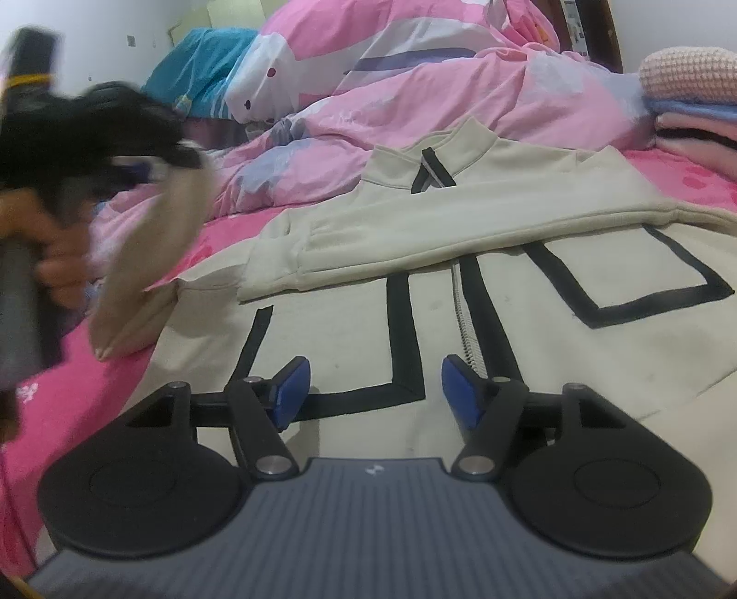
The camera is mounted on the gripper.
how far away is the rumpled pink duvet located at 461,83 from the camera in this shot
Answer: around 49.3 cm
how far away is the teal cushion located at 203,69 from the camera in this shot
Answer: around 66.4 cm
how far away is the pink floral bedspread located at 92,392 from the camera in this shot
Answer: around 22.3 cm
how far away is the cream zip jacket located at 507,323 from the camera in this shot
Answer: around 17.0 cm
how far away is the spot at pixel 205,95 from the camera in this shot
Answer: around 70.0 cm
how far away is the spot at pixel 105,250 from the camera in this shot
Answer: around 56.3 cm
